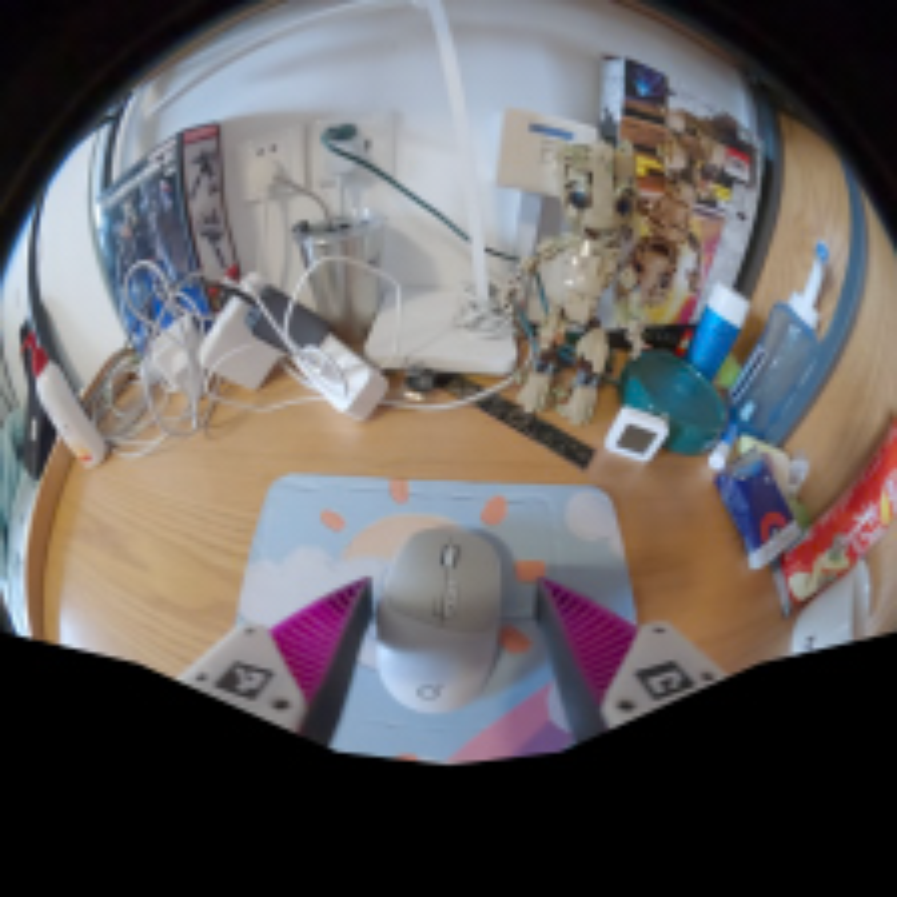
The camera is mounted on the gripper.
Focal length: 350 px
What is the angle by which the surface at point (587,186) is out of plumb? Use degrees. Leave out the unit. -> 8
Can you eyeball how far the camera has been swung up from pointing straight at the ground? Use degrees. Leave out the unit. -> 37
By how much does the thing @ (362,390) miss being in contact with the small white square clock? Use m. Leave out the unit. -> 0.187
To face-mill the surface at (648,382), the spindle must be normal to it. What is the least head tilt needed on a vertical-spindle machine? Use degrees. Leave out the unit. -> 7
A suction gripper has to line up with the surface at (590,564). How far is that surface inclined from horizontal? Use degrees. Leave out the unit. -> 2
